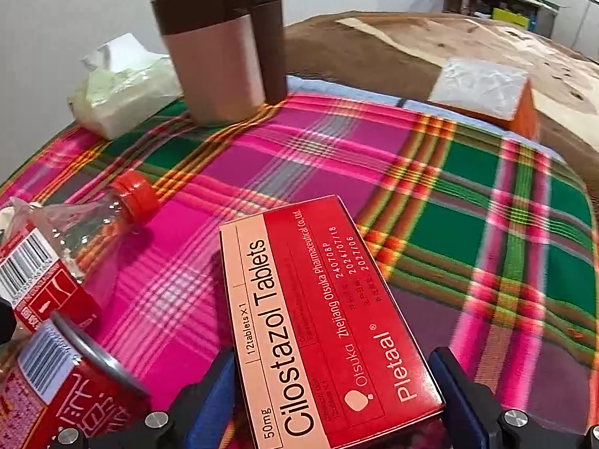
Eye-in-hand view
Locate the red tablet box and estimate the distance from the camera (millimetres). (318, 323), 111 millimetres
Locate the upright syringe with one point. Can't see any upright syringe.
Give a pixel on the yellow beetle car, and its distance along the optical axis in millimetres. Yellow beetle car not found.
